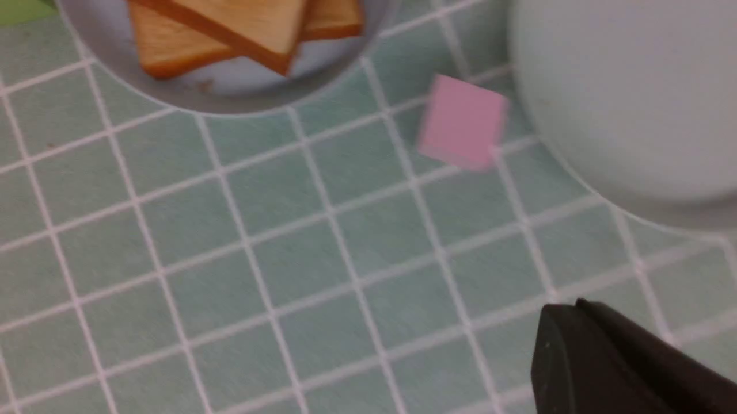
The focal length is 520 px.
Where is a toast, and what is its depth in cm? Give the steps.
Position in the image: (177, 49)
Edges: (158, 79), (184, 25)
Size in pixels = √((184 - 158)² + (79 - 25)²) = 60 px
Real size ≈ 3.1 cm
Distance = focal length · real size / size in pixels = 520 · 3.1 / 60 = 26.9 cm
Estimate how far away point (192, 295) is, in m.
0.278
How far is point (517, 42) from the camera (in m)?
0.271
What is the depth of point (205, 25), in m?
0.256
